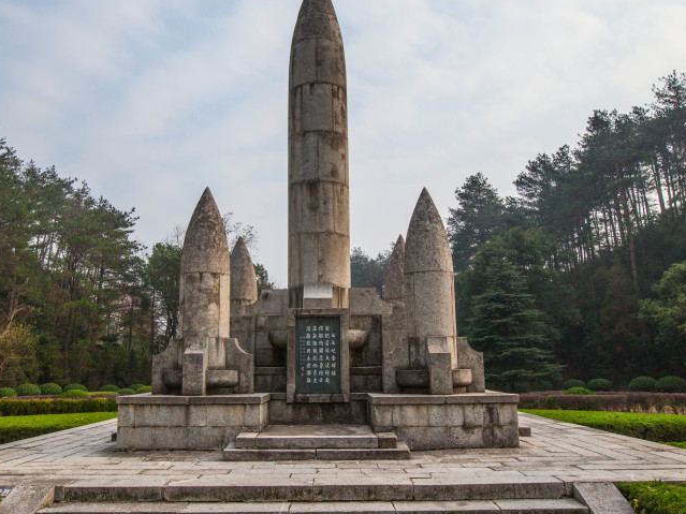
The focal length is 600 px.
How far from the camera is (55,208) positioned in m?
45.2

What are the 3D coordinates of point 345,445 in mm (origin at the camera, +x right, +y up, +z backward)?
(20, -2491, -7934)

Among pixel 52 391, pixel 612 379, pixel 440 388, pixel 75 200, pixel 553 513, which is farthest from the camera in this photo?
pixel 75 200

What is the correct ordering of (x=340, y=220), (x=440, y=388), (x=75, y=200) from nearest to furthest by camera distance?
1. (x=440, y=388)
2. (x=340, y=220)
3. (x=75, y=200)

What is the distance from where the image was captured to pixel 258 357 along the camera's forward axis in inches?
433

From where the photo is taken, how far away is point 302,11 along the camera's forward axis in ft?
39.2

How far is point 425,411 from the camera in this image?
877 cm

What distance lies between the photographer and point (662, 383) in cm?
2708

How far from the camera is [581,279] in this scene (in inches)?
1753

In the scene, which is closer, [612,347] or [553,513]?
[553,513]

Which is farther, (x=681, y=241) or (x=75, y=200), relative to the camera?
(x=75, y=200)

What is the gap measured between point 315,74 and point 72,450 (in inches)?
306

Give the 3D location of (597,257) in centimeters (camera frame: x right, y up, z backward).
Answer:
(1919, 0, -4619)

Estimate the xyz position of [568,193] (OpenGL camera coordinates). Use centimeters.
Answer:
(1773, 500, -4805)

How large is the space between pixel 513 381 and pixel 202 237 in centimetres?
2687

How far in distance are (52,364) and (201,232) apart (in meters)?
26.5

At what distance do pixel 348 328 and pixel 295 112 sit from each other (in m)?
4.44

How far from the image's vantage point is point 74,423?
13248mm

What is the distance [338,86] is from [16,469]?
27.4 feet

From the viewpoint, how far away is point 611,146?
4371cm

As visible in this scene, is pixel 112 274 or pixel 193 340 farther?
pixel 112 274

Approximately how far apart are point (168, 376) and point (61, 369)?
2687 cm

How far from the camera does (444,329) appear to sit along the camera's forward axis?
1005 centimetres
